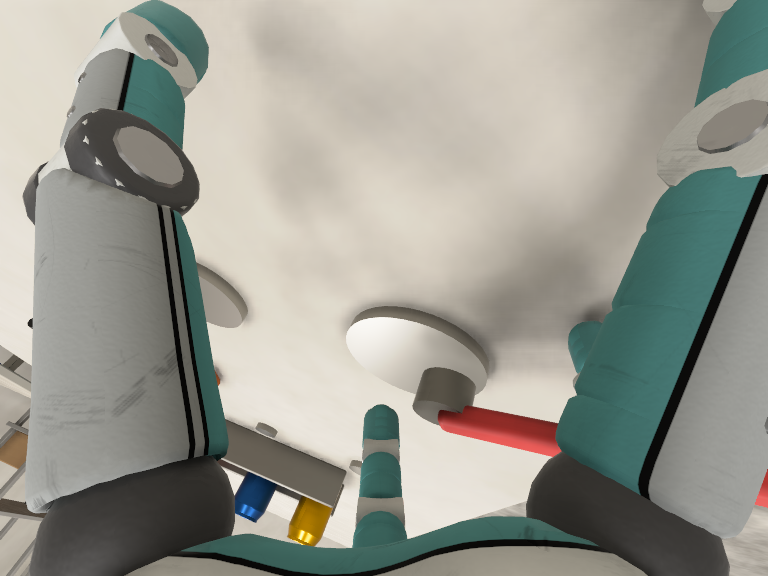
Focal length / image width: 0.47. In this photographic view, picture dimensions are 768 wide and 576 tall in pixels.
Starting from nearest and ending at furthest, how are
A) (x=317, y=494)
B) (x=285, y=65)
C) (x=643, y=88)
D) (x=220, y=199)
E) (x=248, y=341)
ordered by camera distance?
(x=643, y=88)
(x=285, y=65)
(x=220, y=199)
(x=248, y=341)
(x=317, y=494)

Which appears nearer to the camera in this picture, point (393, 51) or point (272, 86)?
point (393, 51)

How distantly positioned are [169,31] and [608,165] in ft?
0.392

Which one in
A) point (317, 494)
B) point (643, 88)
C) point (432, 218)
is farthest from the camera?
point (317, 494)

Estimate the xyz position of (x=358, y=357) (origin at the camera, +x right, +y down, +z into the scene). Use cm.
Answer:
(-1.7, 4.7, 25.5)

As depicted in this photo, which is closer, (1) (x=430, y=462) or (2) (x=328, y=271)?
(2) (x=328, y=271)

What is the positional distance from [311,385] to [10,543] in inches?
259.37

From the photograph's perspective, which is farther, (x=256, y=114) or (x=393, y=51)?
(x=256, y=114)

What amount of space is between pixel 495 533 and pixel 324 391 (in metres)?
0.335

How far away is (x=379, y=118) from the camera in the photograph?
128mm

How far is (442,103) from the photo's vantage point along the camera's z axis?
11.7 centimetres

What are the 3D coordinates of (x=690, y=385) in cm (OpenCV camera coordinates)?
(3.1, 1.0, 3.8)

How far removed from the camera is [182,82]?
7.7cm

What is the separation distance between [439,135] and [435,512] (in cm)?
63.4

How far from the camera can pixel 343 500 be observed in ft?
2.858

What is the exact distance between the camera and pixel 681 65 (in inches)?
3.58

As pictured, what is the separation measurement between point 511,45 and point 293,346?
25.2 cm

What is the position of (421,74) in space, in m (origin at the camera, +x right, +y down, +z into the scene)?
(0.011, -0.064, 0.113)

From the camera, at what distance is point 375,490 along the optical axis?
149 millimetres

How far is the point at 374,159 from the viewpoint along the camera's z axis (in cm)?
14.1

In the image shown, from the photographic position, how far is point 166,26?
0.081m

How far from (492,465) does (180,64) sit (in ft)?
1.213

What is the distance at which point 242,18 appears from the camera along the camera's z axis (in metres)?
0.119
